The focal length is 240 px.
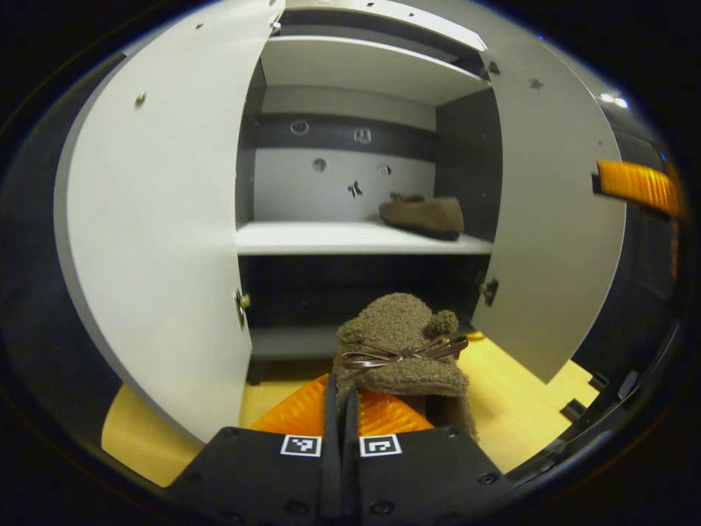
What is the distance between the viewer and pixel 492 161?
39.0 centimetres

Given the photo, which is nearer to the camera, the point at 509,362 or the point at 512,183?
the point at 512,183

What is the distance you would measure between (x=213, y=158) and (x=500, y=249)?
48.8 centimetres

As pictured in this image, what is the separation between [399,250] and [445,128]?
0.478 metres

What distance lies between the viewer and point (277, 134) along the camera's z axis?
483 millimetres

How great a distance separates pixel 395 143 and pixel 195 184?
555mm

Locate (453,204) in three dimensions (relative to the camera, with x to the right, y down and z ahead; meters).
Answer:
(0.185, -0.118, 0.377)

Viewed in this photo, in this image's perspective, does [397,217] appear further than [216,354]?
Yes

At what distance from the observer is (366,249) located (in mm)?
356

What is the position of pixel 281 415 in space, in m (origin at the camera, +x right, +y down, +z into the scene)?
(-0.031, 0.080, 0.083)

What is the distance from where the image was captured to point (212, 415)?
0.488 ft

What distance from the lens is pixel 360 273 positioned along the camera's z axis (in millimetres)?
641

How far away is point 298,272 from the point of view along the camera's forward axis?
606 mm

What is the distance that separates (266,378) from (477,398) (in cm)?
46.8

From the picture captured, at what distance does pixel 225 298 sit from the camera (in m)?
0.251

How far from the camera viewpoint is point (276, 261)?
0.583 meters

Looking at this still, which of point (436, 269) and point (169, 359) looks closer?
point (169, 359)
